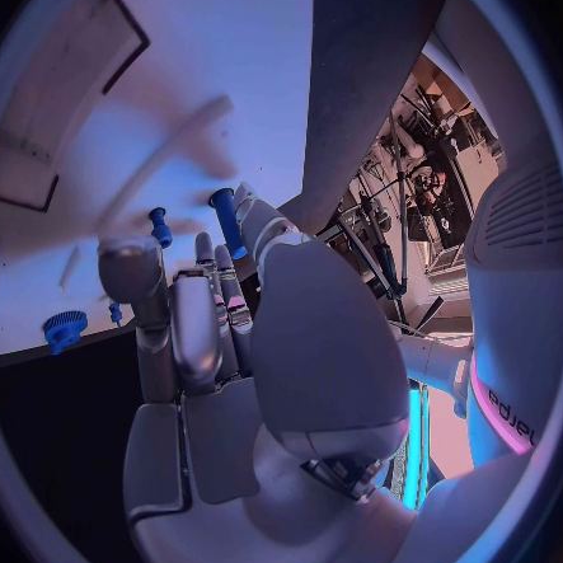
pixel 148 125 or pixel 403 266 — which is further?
pixel 403 266

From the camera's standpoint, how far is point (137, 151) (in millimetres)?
55

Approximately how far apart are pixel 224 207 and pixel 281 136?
6.1 cm

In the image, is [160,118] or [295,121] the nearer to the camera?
[160,118]

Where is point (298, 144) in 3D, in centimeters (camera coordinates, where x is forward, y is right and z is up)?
(13.0, 1.6, 9.5)

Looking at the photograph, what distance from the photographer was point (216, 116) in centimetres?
6.8

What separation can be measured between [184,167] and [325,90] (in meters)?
0.104

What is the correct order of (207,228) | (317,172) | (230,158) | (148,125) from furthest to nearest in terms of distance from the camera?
(317,172)
(207,228)
(230,158)
(148,125)

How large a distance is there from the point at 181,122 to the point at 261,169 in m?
0.081

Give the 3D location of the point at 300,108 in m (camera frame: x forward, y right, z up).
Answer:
(0.095, 0.015, 0.096)

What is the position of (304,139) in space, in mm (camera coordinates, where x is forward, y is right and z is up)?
(128, 21, 98)

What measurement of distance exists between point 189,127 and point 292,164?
0.364 ft

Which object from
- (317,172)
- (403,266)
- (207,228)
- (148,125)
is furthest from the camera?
(403,266)

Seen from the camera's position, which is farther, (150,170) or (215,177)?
(215,177)

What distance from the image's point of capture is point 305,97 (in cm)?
8.8

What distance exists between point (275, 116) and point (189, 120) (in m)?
0.055

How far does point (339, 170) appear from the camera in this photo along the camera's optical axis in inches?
9.16

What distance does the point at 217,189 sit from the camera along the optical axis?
11.6 centimetres

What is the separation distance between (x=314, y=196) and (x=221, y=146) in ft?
0.707

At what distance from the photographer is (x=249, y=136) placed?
94 millimetres

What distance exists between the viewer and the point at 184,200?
4.04 inches

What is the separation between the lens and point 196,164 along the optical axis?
84 millimetres

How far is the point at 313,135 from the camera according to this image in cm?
13.0
